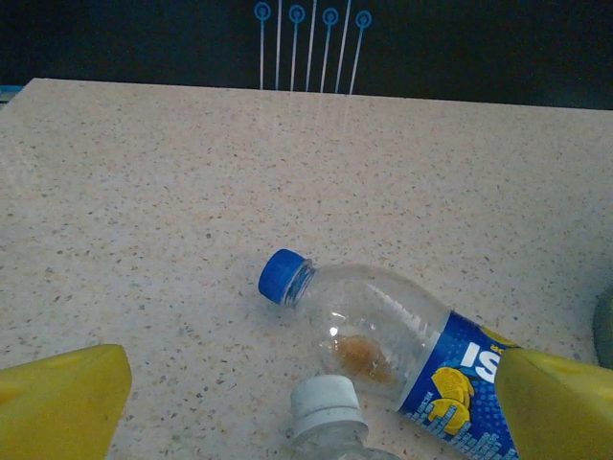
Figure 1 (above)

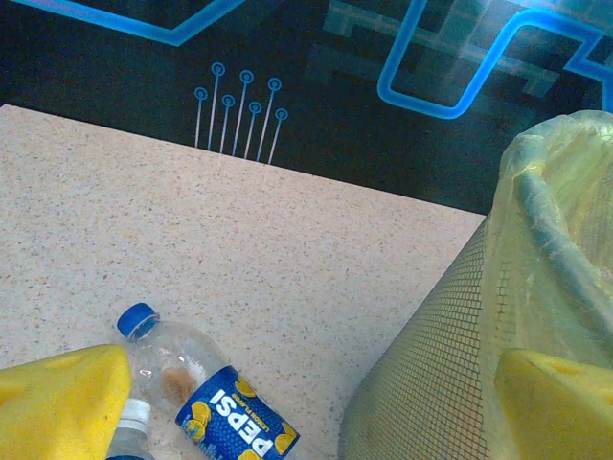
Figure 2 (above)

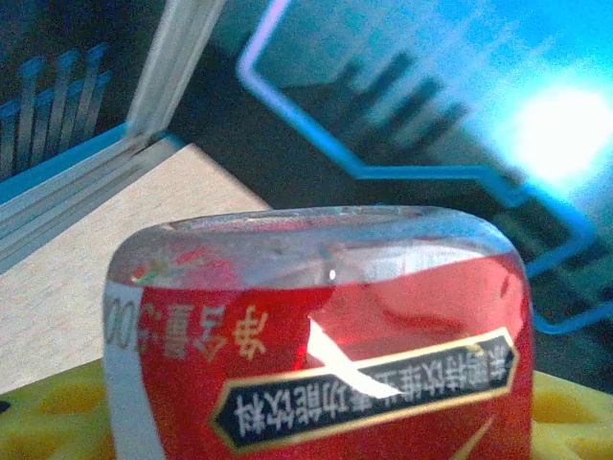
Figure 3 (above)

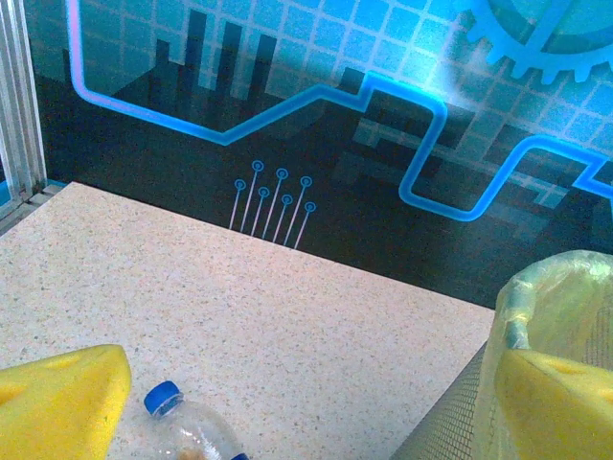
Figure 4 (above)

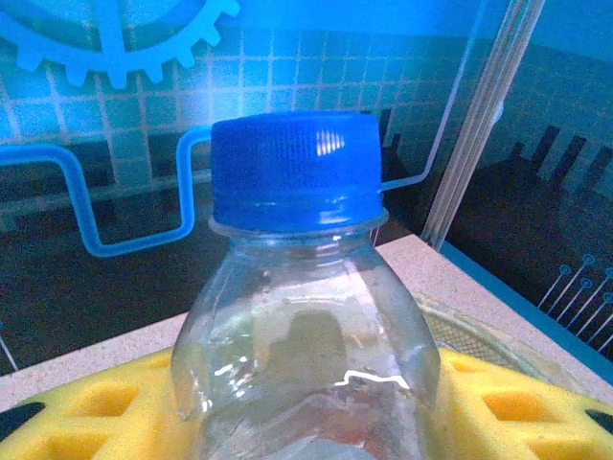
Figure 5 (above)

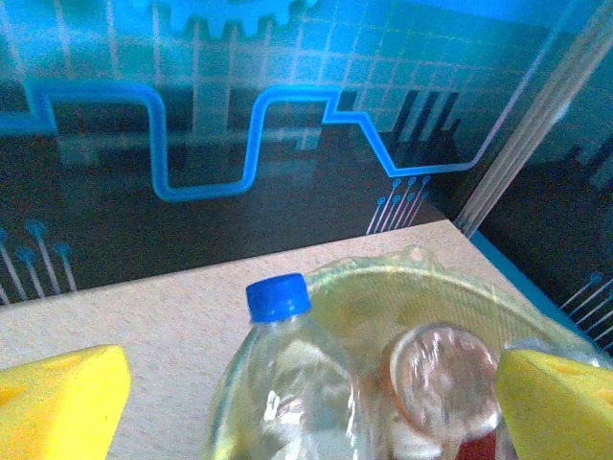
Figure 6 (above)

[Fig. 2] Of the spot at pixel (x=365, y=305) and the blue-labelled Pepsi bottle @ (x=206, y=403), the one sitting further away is the spot at pixel (x=365, y=305).
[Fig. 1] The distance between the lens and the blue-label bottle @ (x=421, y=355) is 17 cm.
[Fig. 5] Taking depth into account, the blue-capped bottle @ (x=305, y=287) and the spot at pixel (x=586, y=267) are 72 cm apart.
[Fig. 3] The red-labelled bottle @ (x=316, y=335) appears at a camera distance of 5 cm.
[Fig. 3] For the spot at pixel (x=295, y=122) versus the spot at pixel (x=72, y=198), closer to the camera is the spot at pixel (x=72, y=198).
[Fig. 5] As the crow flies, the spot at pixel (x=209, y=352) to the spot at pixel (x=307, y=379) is 2 cm.
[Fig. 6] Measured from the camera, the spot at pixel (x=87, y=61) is 33 cm away.
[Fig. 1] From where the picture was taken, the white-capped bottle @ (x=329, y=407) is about 16 cm away.
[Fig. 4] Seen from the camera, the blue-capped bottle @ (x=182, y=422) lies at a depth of 32 cm.
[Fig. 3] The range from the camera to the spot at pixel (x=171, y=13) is 42 cm.
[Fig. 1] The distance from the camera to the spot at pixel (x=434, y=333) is 17 cm.
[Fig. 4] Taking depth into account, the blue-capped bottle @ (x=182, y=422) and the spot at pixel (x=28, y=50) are 49 cm apart.
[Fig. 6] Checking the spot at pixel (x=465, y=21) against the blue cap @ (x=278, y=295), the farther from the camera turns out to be the spot at pixel (x=465, y=21).
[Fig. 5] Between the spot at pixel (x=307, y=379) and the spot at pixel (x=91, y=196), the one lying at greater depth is the spot at pixel (x=91, y=196).
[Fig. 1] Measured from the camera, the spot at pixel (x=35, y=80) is 41 cm away.
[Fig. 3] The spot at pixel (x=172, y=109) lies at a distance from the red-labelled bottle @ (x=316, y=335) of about 56 cm.
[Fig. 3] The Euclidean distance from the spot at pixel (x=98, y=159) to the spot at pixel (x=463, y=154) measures 46 cm.
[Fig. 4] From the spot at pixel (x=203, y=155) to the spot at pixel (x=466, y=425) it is 47 cm.
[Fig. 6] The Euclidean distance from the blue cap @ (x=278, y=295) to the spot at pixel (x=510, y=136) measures 71 cm.
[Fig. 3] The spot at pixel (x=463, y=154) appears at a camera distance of 46 cm.
